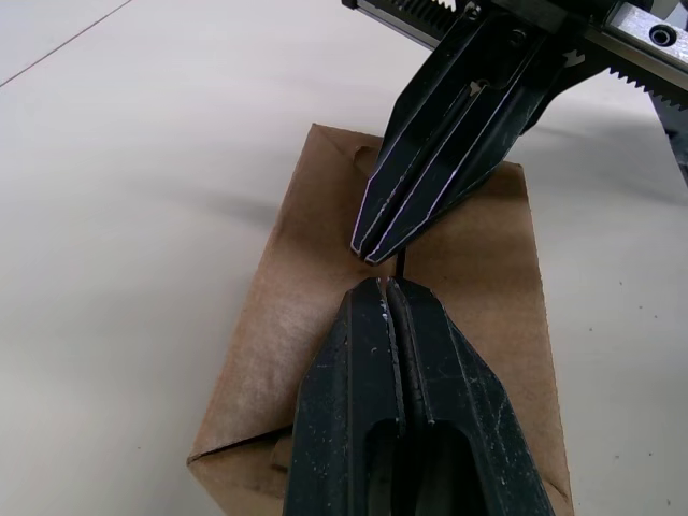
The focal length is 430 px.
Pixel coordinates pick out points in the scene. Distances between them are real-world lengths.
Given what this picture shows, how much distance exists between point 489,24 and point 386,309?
3.27 inches

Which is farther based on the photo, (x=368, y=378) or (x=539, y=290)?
(x=539, y=290)

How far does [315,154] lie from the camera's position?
4.72 inches

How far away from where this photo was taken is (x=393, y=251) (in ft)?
0.333

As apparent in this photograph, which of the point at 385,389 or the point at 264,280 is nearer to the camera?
the point at 385,389

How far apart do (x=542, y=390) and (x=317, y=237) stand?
0.062 meters

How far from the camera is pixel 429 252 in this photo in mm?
105

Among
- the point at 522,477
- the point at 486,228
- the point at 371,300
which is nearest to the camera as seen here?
the point at 522,477

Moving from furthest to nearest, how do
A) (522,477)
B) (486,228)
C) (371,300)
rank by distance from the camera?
1. (486,228)
2. (371,300)
3. (522,477)

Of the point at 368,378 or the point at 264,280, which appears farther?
the point at 264,280

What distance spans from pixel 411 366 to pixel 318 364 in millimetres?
14

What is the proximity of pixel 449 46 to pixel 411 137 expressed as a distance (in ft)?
0.088

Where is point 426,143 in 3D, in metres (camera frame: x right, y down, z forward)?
(0.021, -0.029, 0.107)

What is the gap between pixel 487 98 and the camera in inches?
4.23

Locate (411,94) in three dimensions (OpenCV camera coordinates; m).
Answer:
(0.018, -0.043, 0.111)

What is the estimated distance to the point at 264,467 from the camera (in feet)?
0.249

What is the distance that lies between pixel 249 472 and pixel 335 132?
0.297 feet

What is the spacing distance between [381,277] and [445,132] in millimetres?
41

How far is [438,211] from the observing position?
105 millimetres

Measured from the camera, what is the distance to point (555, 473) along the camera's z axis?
3.16 inches

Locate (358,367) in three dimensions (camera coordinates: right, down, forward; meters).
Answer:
(0.002, 0.016, 0.063)

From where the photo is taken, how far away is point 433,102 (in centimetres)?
10.7

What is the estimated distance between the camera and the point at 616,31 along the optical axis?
0.099m
